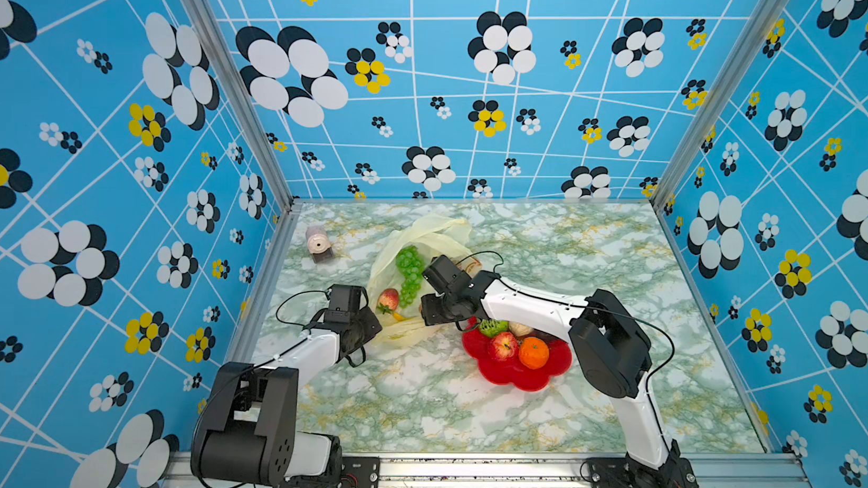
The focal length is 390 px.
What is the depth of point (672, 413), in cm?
83.0
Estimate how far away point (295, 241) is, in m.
1.126
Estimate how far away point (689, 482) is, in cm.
74.2
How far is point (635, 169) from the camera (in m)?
1.186
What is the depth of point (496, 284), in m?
0.674
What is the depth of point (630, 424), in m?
0.609
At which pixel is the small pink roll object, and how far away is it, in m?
(317, 239), 1.022 m
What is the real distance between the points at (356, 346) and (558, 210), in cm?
72.4
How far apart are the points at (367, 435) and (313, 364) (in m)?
0.324
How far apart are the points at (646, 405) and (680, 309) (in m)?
0.515
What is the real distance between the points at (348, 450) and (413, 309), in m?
0.337
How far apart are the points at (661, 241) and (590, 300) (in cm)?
71.2
